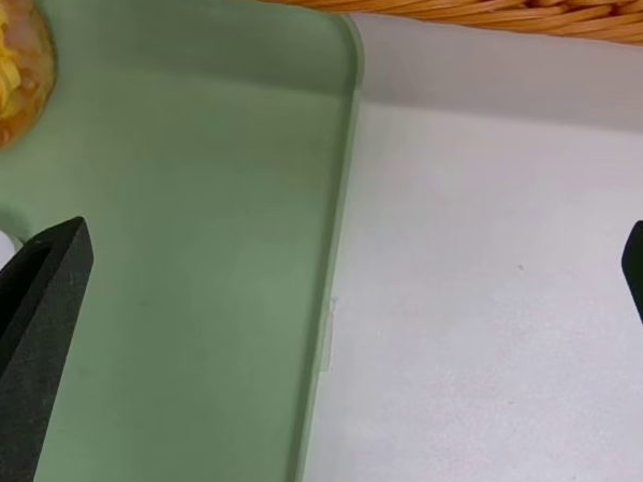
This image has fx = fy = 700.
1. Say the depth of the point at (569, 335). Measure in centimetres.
It's roughly 29.6 cm from the lens.
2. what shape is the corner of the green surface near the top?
it's a rounded corner with a thin raised rim.
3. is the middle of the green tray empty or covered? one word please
empty
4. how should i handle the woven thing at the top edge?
lift it gently by a sturdy part of its rim so the woven strands don't get bent or snagged.
